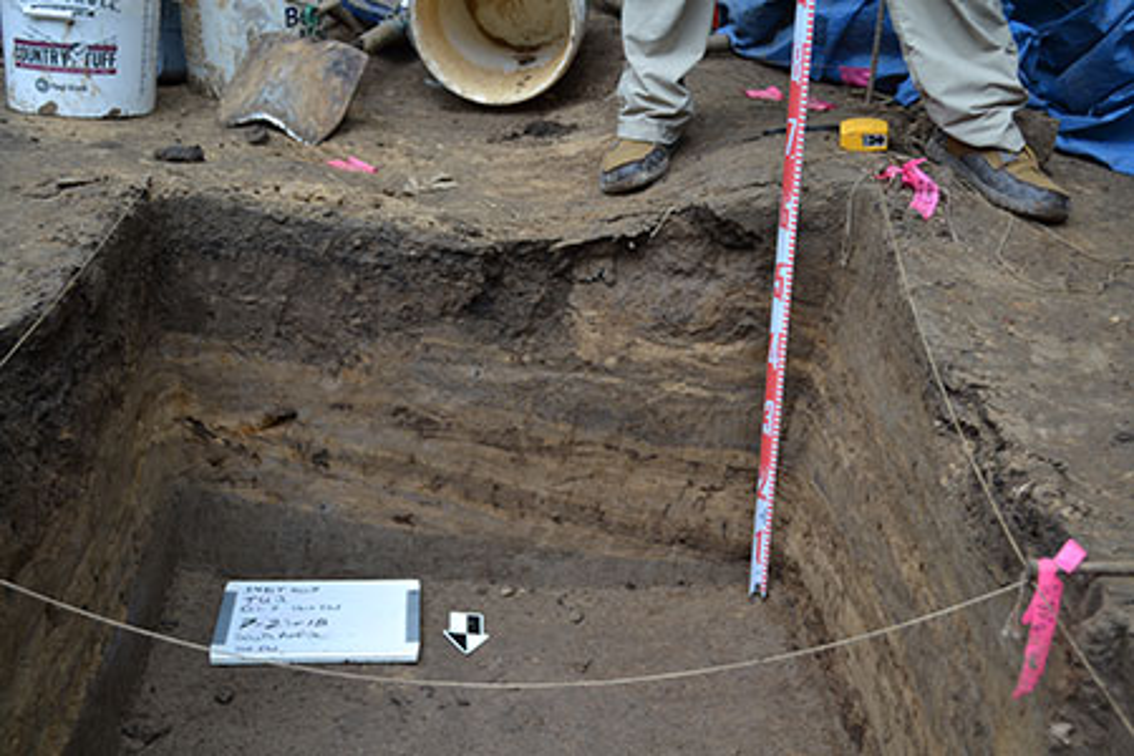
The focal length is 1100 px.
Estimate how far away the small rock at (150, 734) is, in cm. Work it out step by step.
Opposite edges: (122, 731), (171, 731)
True size ≈ 11.8 cm
Size in the image = 171 - 122 = 49 px
Depth = focal length * true size / size in the image = 1100 * 11.8 / 49 = 264.9 cm
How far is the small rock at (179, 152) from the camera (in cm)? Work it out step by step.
Opposite edges: (154, 153), (204, 154)
True size ≈ 14.6 cm
Size in the image = sqrt((204 - 154)^2 + (154 - 153)^2) = 50 px
Depth = focal length * true size / size in the image = 1100 * 14.6 / 50 = 321.2 cm
